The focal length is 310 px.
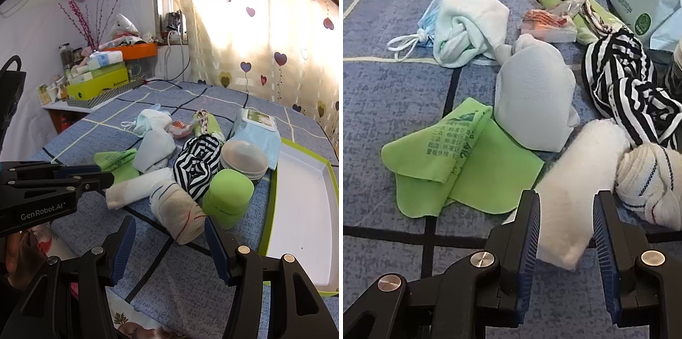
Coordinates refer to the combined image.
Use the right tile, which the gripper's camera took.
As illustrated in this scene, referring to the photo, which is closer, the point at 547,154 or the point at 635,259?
the point at 635,259

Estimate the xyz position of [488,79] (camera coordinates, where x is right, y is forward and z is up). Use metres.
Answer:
(-0.021, 0.245, 0.073)

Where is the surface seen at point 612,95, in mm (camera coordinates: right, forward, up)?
(69, 201, 51)

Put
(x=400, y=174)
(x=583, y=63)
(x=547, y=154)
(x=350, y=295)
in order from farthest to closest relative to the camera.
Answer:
(x=583, y=63) > (x=547, y=154) > (x=400, y=174) > (x=350, y=295)

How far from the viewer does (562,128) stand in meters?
0.197

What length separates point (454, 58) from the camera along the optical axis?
0.241 m

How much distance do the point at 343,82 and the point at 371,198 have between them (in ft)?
0.402

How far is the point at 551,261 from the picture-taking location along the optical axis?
15.6 centimetres

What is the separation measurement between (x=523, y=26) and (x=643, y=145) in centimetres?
14.7

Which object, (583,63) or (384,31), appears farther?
(384,31)

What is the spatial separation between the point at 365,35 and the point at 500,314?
0.306 m

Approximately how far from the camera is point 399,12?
11.73 inches

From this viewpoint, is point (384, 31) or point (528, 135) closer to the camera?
point (528, 135)

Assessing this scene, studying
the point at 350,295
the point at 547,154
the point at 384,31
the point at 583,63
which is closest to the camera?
the point at 350,295

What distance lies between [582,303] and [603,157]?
0.293ft

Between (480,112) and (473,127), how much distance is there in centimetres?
1.3

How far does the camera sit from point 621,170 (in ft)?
0.580

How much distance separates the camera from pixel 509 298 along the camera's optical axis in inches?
3.01

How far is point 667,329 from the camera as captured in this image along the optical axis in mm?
55

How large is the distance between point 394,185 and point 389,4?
9.40 inches

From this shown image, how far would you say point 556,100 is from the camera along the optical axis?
7.76 inches

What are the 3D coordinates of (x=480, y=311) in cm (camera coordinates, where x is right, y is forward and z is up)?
(-0.9, 7.4, -3.7)

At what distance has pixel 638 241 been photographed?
0.288 ft
